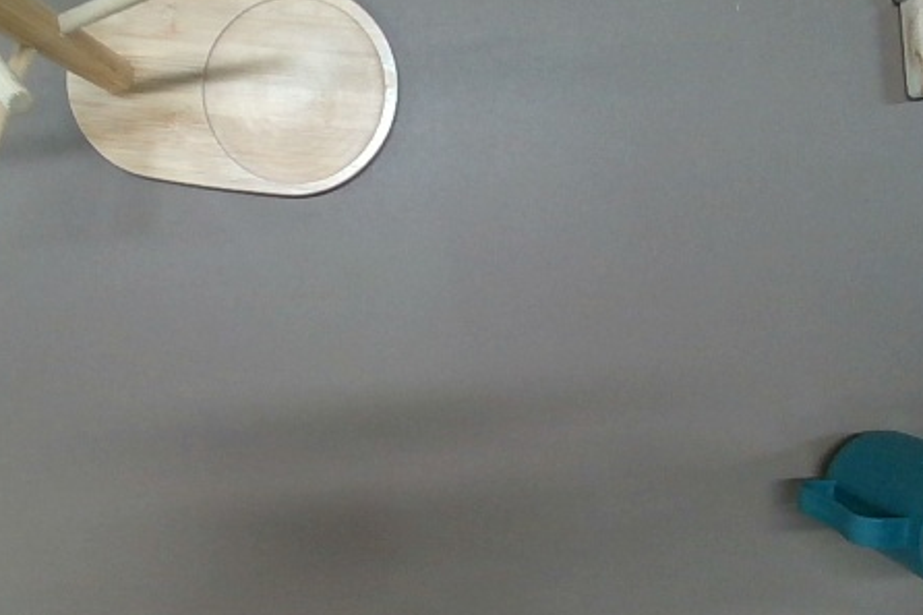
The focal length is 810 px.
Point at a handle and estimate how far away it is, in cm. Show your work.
Pixel: (868, 529)
Edge pixels: (801, 490), (910, 545)
Apparent size = √((910 - 801)² + (545 - 490)²) = 122 px
True size ≈ 7.5 cm
Distance = focal length · true size / apparent size = 810 · 7.5 / 122 = 49.8 cm
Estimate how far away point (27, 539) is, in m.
0.57
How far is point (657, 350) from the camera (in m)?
0.53
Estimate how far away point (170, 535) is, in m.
0.57
